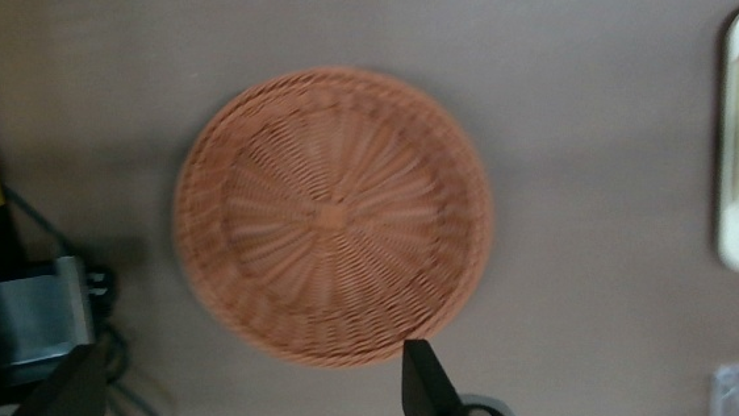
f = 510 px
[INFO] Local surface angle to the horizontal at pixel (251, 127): 52°
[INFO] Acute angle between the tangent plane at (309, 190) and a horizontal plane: 0°
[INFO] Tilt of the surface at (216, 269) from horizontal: 59°
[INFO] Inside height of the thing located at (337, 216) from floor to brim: 43 millimeters
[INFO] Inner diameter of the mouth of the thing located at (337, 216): 277 millimeters
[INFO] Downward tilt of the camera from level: 72°
